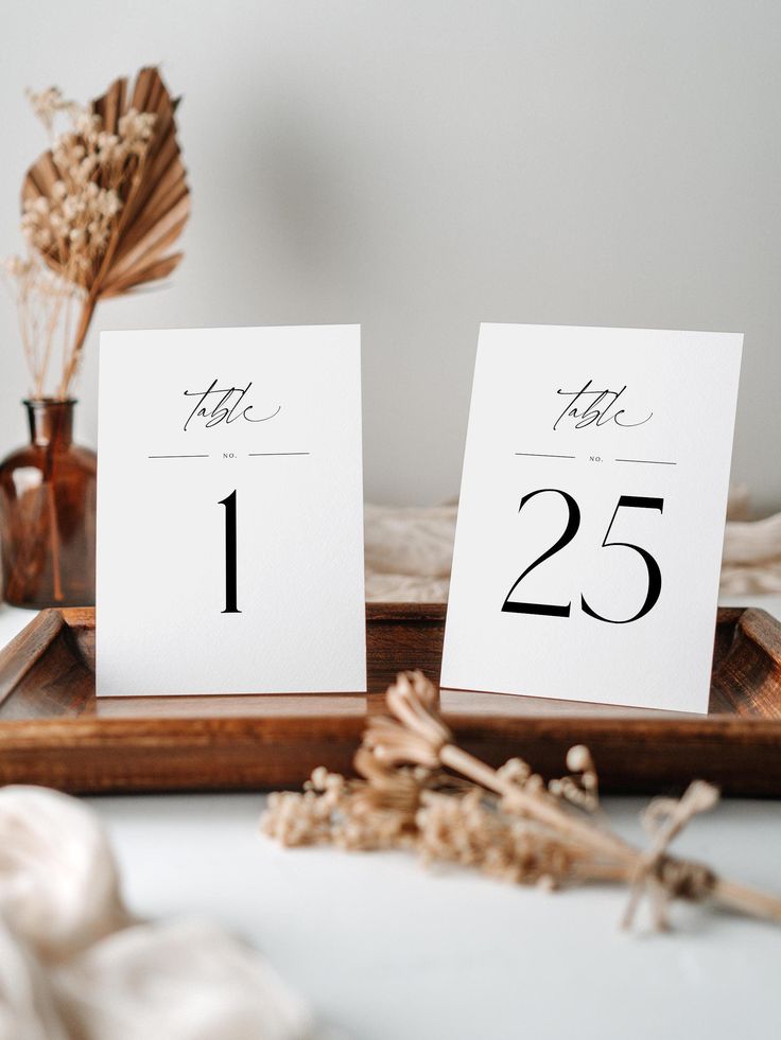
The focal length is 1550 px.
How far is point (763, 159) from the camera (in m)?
1.036
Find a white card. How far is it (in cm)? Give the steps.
Location: (578, 509)
Opposite edges: (569, 697), (617, 331)
Size in pixels = sqrt((617 - 569)^2 + (697 - 331)^2) = 369 px
True size ≈ 17.4 cm
Depth = focal length * true size / size in pixels = 1550 * 17.4 / 369 = 73.1 cm
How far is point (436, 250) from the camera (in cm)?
104.6
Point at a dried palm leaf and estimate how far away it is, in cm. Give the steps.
Location: (137, 198)
Opposite edges: (64, 392), (156, 71)
Size in pixels = sqrt((156 - 64)^2 + (392 - 71)^2) = 334 px
True size ≈ 20.2 cm
Depth = focal length * true size / size in pixels = 1550 * 20.2 / 334 = 93.7 cm
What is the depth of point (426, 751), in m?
0.590
